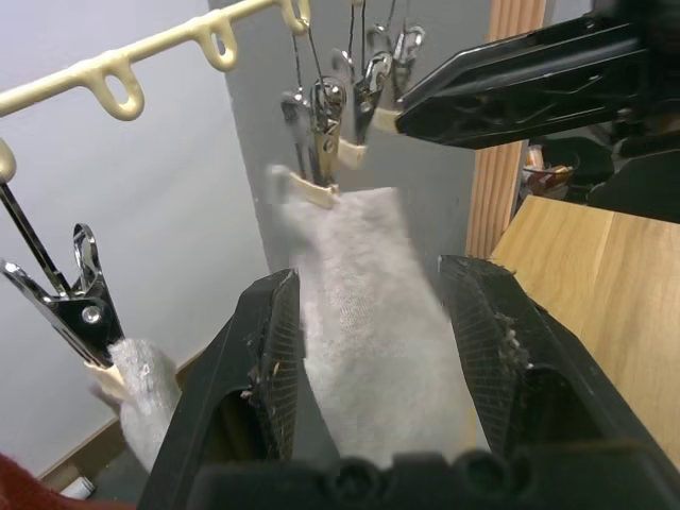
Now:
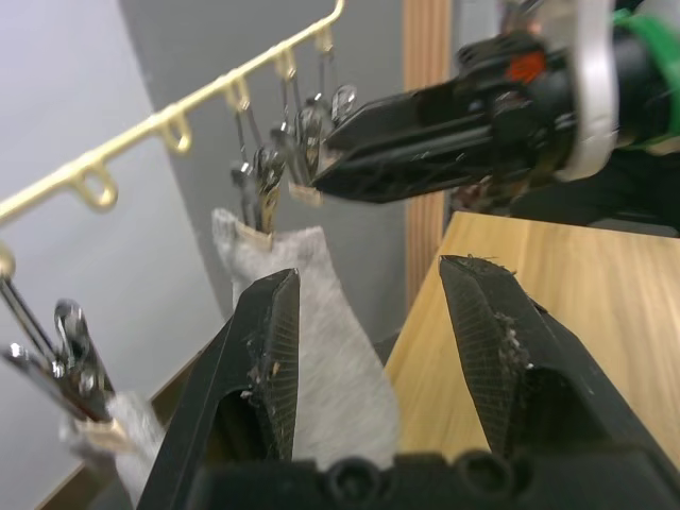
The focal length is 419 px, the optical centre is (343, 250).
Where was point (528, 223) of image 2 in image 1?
[612, 215]
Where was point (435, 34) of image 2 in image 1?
out of view
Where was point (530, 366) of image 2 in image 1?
on the gripper
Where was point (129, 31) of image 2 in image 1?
out of view
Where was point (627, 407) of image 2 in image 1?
on the gripper
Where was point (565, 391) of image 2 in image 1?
on the gripper
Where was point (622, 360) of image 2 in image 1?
out of view
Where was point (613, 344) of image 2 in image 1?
out of view
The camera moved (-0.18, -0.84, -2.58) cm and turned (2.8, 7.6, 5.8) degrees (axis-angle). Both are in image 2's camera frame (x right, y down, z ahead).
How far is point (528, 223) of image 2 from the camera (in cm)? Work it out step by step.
Match in image 1: (612, 215)
Lens distortion: small
Corrected for the turn = (612, 215) rotated by (-2.8, -7.6, -5.8) degrees = (535, 215)
Shift in y = 215 - 223 = -8 px, too small to triangulate
Estimated depth ≈ 52.8 cm
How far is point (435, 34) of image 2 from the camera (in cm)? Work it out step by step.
Match in image 1: out of view, so can't triangulate
Estimated depth ≈ 40.5 cm
